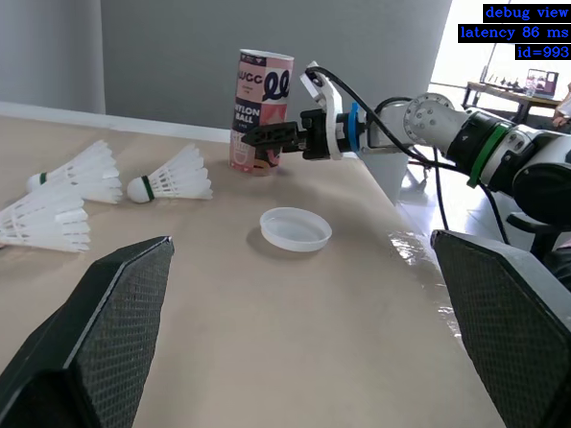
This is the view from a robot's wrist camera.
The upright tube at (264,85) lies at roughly 0.454 m from the camera.
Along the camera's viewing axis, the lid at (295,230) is 0.365 m out.
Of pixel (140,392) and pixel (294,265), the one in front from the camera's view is pixel (140,392).
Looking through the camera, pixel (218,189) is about 0.430 m away.
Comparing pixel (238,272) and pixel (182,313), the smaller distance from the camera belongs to pixel (182,313).
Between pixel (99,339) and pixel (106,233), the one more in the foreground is pixel (99,339).
